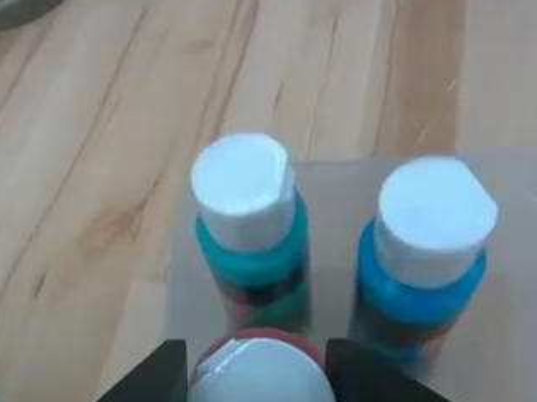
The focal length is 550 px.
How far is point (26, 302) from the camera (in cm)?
25.8
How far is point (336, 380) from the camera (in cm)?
9.4
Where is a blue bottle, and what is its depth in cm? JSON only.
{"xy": [427, 230], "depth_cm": 12.8}
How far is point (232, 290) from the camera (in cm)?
16.1
